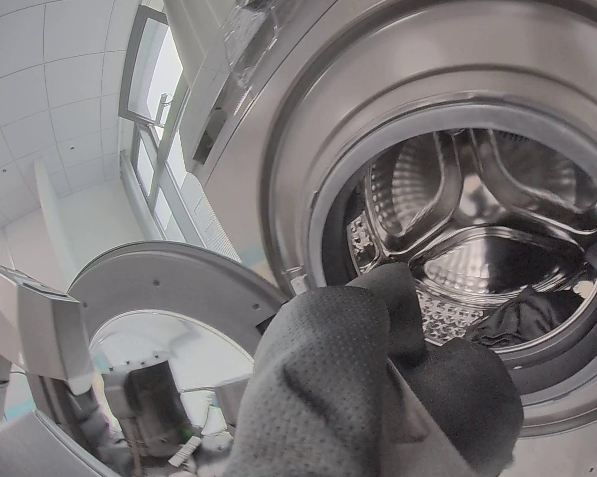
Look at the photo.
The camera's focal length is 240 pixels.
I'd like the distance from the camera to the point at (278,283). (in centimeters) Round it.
Looks like 33 cm.
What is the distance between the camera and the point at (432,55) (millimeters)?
104 mm, roughly.
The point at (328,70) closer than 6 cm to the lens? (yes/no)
no
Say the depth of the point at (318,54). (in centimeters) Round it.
Roughly 15 cm.
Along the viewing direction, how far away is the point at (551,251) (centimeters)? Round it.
I'd say 27 cm.
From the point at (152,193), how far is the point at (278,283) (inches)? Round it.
About 130 in apart.
